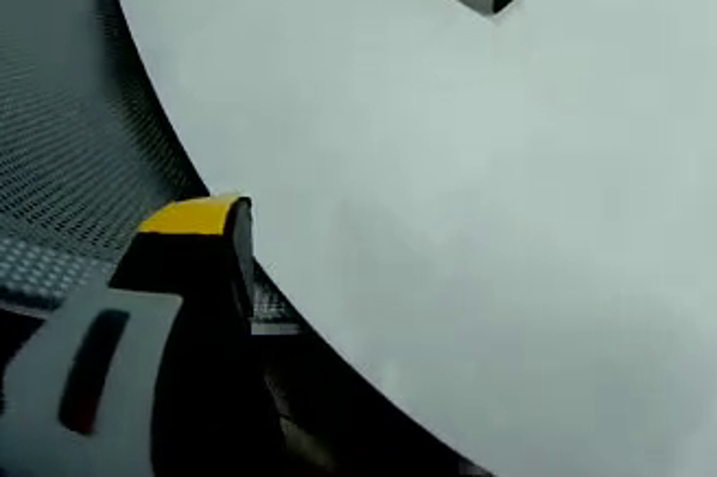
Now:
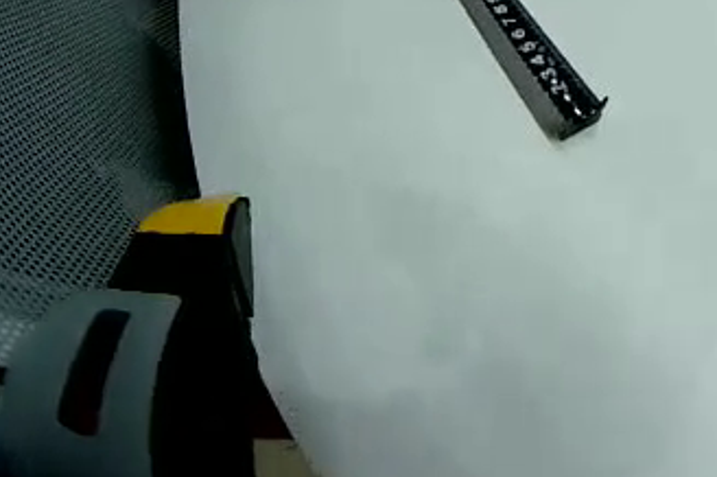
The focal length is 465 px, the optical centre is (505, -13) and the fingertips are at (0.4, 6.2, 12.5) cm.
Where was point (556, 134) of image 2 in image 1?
[489, 9]
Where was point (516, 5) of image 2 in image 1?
out of view
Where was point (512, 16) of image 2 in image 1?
out of view
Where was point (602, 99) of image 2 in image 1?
out of view
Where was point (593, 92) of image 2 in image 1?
out of view
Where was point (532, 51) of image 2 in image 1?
out of view
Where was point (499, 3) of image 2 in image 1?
out of view
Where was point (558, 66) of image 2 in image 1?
out of view
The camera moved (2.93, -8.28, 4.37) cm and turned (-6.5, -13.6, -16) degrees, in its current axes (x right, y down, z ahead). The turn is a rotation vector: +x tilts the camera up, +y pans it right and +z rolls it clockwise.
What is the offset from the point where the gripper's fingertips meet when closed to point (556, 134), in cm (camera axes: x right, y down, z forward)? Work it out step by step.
Same point in image 1: (489, 9)
Lens distortion: small
Corrected for the turn = (489, 9) rotated by (6.5, 13.6, 16) degrees = (601, -33)
Parallax in y = -33 - 134 = -167 px
Pixels from centre = -33 - (-13) = -20 px
Depth = (focal length · move down - pixels from centre · move ahead) / parallax = (465 · (-8.28) - (-20) · 4.37) / (-167) = (-3850.2 - (-87.4)) / (-167) = -3762.8 / (-167) = 22.5 cm
Right of the camera ≈ 2.6 cm
Down from the camera ≈ 7.4 cm
Offset = (right, down, depth) - fingertips = (2.6, 7.4, 22.5) - (0.4, 6.2, 12.5) = (2.2, 1.2, 10.0) cm
Would the fingertips close on that exact spot? no
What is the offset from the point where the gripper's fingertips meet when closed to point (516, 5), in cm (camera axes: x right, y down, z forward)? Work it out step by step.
Same point in image 1: out of view, so can't triangulate
Depth ≈ 26.7 cm
Right of the camera = (x - centre x) · depth / focal length = (516 - 505) · 26.7 / 465 = 0.6 cm
Down from the camera = (y - centre y) · depth / focal length = (5 - (-13)) · 26.7 / 465 = 1.0 cm
Offset = (right, down, depth) - fingertips = (0.6, 1.0, 26.7) - (0.4, 6.2, 12.5) = (0.2, -5.2, 14.2) cm
Would the fingertips close on that exact spot? no
